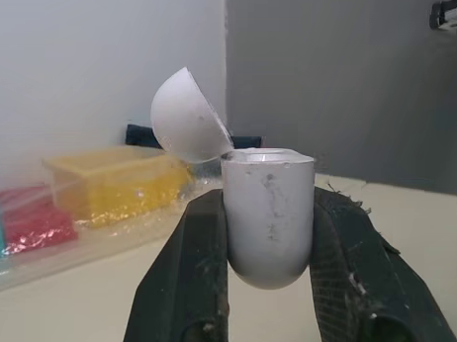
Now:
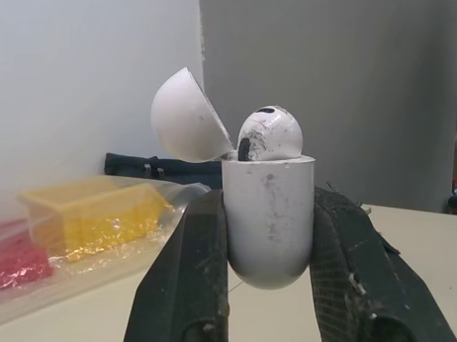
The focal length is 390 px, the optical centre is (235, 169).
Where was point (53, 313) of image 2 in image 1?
[80, 274]
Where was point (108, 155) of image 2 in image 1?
[129, 126]
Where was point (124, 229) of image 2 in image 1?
[147, 198]
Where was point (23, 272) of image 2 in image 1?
[51, 233]
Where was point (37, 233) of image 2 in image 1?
[62, 198]
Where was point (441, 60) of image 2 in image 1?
out of view
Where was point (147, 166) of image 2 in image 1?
hidden
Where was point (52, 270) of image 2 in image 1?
[79, 233]
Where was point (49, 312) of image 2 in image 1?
[76, 273]
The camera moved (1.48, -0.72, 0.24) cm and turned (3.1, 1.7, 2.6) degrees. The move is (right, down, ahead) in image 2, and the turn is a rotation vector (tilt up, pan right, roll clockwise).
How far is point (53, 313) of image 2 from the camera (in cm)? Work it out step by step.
Match in image 1: (80, 274)
Lens distortion: small
Without the rotation = (80, 274) rotated by (-3.1, -1.7, -2.6) degrees = (69, 306)
Shift in x = 69 - 53 = 16 px
Pixels from centre = 69 - 235 = -166 px
Depth = (focal length × move right - pixels from centre × move ahead) / shift = (390 × 1.48 - (-166) × 0.24) / 16 = (577.2 - (-39.84)) / 16 = 617.04 / 16 = 38.6 cm
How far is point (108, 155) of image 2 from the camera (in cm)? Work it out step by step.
Match in image 1: (129, 126)
Lens distortion: small
Without the rotation = (129, 126) rotated by (-3.1, -1.7, -2.6) degrees = (116, 152)
Shift in x = 116 - 108 = 8 px, too small to triangulate
Depth ≈ 75.3 cm
